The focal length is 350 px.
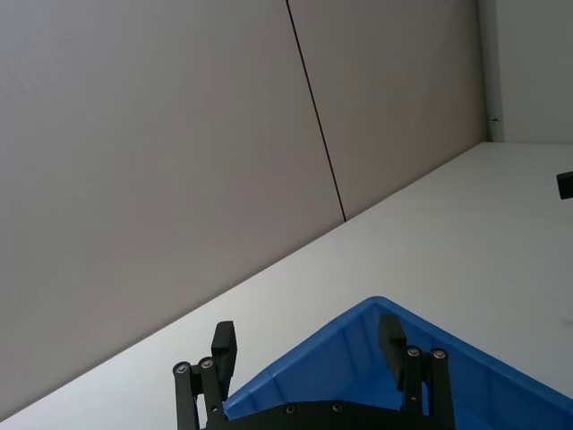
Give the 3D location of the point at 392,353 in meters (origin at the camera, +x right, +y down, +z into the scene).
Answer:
(0.046, 0.063, 0.153)

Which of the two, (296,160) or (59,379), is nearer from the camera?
(59,379)

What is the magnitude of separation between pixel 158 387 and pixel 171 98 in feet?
1.155

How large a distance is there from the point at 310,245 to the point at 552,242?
0.338 m

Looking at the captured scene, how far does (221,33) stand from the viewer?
47.7 cm

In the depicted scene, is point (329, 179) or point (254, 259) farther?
point (329, 179)

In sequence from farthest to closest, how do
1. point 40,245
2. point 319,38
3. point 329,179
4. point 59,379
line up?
point 329,179 → point 319,38 → point 59,379 → point 40,245

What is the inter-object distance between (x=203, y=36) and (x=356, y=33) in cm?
26.5

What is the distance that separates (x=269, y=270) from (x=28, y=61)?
1.326 feet

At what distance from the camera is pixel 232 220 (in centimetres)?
53.6

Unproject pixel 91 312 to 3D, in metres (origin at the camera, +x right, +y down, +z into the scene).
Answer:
(-0.255, 0.133, 0.454)

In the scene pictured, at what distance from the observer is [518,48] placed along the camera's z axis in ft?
2.214

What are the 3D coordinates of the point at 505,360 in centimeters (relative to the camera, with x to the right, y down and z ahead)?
(19.3, 13.4, 31.0)

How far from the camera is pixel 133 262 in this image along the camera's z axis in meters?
0.471

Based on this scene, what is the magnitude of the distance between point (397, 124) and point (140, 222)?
487 millimetres

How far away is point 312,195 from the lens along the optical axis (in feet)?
1.983

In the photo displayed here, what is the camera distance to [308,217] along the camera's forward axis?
1.997ft

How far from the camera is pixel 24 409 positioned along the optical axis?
0.418 m

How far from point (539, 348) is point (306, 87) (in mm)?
448

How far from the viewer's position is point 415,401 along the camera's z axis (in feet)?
0.429

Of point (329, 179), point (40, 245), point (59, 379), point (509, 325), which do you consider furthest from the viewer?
point (329, 179)

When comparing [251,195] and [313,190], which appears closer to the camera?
[251,195]

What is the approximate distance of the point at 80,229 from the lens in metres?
0.431
